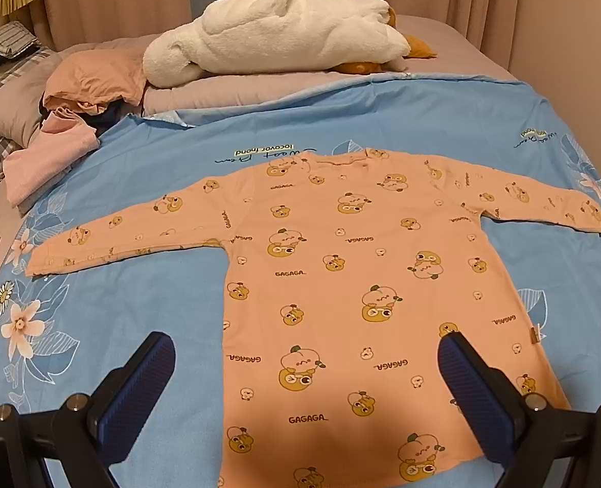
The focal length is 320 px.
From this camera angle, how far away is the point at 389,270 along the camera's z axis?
35.5cm

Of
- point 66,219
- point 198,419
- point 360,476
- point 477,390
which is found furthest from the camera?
point 66,219

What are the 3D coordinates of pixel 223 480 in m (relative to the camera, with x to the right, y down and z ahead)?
(-0.069, 0.204, 0.212)

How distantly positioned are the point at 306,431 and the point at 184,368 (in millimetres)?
137

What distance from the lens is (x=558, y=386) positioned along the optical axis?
9.11 inches

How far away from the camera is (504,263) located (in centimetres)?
35.2

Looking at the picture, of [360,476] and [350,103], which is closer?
[360,476]

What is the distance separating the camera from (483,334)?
0.953 ft

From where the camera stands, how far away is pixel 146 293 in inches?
13.82

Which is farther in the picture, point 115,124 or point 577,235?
point 115,124

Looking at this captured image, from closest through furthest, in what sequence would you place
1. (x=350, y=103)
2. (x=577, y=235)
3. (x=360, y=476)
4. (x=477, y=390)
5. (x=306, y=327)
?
(x=477, y=390) < (x=360, y=476) < (x=306, y=327) < (x=577, y=235) < (x=350, y=103)

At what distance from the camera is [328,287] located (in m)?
0.34

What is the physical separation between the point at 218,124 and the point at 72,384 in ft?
1.66

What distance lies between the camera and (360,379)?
27.3 centimetres

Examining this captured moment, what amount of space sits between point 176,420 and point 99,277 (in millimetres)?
231

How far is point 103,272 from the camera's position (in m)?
0.38

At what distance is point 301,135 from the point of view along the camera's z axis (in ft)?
1.83

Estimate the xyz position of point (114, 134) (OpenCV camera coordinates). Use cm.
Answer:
(-42.1, -24.6, 59.2)

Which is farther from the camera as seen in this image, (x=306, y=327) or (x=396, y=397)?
(x=306, y=327)

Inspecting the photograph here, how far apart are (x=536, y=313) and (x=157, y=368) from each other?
1.304 ft

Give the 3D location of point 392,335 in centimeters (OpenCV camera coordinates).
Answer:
(9.2, 9.3, 30.1)

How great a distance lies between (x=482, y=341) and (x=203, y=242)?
355 mm

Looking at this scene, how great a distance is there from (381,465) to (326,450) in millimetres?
51
